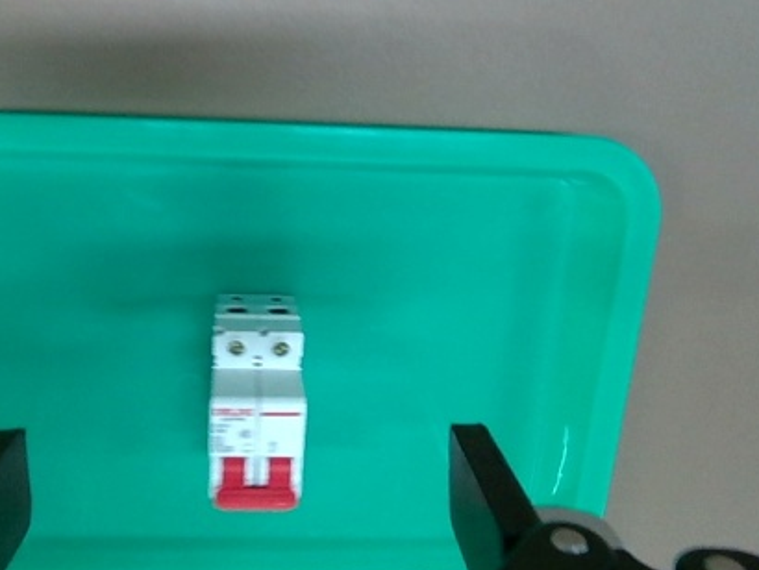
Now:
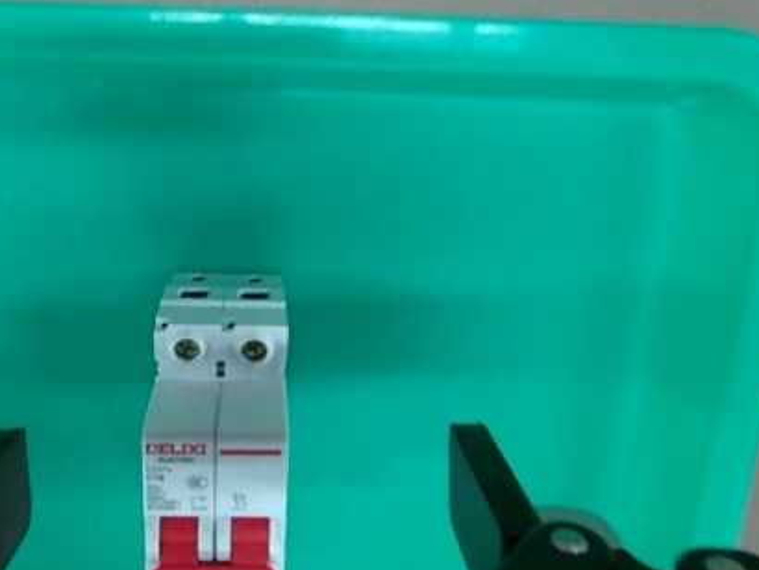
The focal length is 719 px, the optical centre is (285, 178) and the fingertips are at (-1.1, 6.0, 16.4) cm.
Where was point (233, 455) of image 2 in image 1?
[269, 416]
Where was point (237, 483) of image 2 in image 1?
[272, 435]
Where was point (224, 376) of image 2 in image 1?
[261, 365]
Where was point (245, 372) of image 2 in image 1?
[275, 363]
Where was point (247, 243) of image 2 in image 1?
[270, 272]
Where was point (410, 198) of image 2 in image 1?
[385, 241]
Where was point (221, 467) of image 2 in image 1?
[261, 424]
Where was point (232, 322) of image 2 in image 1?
[265, 330]
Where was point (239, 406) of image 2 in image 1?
[272, 384]
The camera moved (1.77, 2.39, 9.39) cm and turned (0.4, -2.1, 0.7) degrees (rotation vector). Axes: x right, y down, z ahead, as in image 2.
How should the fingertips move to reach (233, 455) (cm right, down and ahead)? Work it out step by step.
In image 1: (269, 416)
Lens distortion: small
With the camera's turn undone = (269, 416) rotated by (-0.4, 2.1, -0.7) degrees = (298, 422)
Disparity in x = 298 - 233 = 65 px
Pixels from centre = 298 - 285 = 13 px
Depth = (focal length * move right - pixels from centre * move ahead) / disparity = (719 * 1.77 - 13 * 9.39) / 65 = (1272.63 - 122.07) / 65 = 1150.56 / 65 = 17.7 cm
Right of the camera = (x - centre x) * depth / focal length = (233 - 285) * 17.7 / 719 = -1.3 cm
Down from the camera = (y - centre y) * depth / focal length = (455 - 178) * 17.7 / 719 = 6.8 cm
Offset = (right, down, depth) - fingertips = (-1.3, 6.8, 17.7) - (-1.1, 6.0, 16.4) = (-0.2, 0.8, 1.3) cm
Would closing now pinch that exact spot? maybe
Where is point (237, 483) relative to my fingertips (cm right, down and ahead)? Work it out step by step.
In image 1: (272, 435)
Lens distortion: small
With the camera's turn undone = (272, 435) rotated by (-0.4, 2.1, -0.7) degrees = (302, 441)
Disparity in x = 302 - 237 = 65 px
Pixels from centre = 302 - 285 = 17 px
Depth = (focal length * move right - pixels from centre * move ahead) / disparity = (719 * 1.77 - 17 * 9.39) / 65 = (1272.63 - 159.63) / 65 = 1113 / 65 = 17.1 cm
Right of the camera = (x - centre x) * depth / focal length = (237 - 285) * 17.1 / 719 = -1.1 cm
Down from the camera = (y - centre y) * depth / focal length = (483 - 178) * 17.1 / 719 = 7.3 cm
Offset = (right, down, depth) - fingertips = (-1.1, 7.3, 17.1) - (-1.1, 6.0, 16.4) = (0.0, 1.3, 0.7) cm
Would closing now pinch that exact spot? maybe
